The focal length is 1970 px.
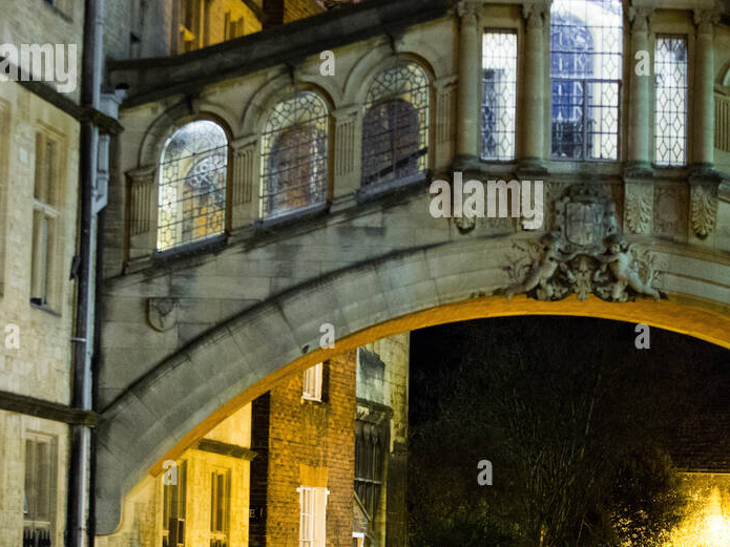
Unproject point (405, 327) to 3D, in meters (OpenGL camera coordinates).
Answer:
(0.49, -0.65, -23.74)

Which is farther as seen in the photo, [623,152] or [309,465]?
[309,465]

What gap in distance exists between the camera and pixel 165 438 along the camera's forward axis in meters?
22.5

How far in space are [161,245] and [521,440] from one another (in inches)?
990

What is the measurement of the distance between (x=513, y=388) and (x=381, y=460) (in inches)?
428

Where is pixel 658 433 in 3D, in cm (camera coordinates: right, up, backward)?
(760, -415, -5084)

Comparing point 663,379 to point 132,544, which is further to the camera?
point 663,379

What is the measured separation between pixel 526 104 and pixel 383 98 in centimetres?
172

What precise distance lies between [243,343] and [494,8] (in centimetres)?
487

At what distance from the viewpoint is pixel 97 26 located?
22.4 m

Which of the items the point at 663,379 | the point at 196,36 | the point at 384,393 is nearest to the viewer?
the point at 196,36

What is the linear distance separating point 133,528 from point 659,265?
22.6 feet

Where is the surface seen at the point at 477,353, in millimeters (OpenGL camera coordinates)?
(2834, -2015, -49635)

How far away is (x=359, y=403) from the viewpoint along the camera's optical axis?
35510mm

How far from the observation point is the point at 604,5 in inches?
905

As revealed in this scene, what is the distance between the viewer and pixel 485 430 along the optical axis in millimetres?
47272

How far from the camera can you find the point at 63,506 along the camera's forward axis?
21617 mm

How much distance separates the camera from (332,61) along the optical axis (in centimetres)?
2301

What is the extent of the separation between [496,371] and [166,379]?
2604 centimetres

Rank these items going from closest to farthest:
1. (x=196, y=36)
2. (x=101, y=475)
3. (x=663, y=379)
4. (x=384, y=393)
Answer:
(x=101, y=475) < (x=196, y=36) < (x=384, y=393) < (x=663, y=379)

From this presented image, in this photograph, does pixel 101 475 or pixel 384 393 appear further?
pixel 384 393

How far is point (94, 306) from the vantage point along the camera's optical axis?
2271 cm

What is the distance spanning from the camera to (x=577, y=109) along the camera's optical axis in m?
23.0
